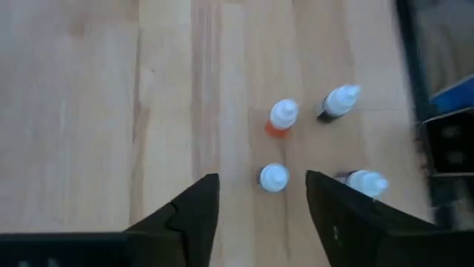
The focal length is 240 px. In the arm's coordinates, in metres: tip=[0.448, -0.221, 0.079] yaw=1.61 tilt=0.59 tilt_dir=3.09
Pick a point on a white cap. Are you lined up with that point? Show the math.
White cap: pixel (275, 173)
Where the gripper would land: (246, 185)
Error right in the image ≈ 0.016 m
Error up in the image ≈ 0.005 m
Image right, in the arm's axes = (cos(yaw), sin(yaw)) = (cos(1.61), sin(1.61)) = (-0.039, 0.999)
Image up, in the arm's axes = (-sin(yaw), cos(yaw)) = (-0.999, -0.039)
Move = error right · image right + error up · image up = 0.016 · (-0.039, 0.999) + 0.005 · (-0.999, -0.039) = (-0.006, 0.016) m
Goal = tip + move = (0.448, -0.221) + (-0.006, 0.016) = (0.442, -0.205) m
Distance to move = √((-0.006)² + 0.016²) = 0.017 m
Lined up (within 0.02 m)? 0.017 < 0.02, so yes
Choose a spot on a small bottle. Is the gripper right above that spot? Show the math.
Small bottle: pixel (284, 114)
Where the gripper would land: (246, 185)
Error right in the image ≈ 0.022 m
Error up in the image ≈ 0.044 m
Image right, in the arm's axes = (cos(yaw), sin(yaw)) = (cos(1.61), sin(1.61)) = (-0.039, 0.999)
Image up, in the arm's axes = (-sin(yaw), cos(yaw)) = (-0.999, -0.039)
Move = error right · image right + error up · image up = 0.022 · (-0.039, 0.999) + 0.044 · (-0.999, -0.039) = (-0.045, 0.020) m
Goal = tip + move = (0.448, -0.221) + (-0.045, 0.020) = (0.403, -0.201) m
Distance to move = √((-0.045)² + 0.020²) = 0.049 m
Lined up (within 0.02 m)? 0.049 ≥ 0.02, so no
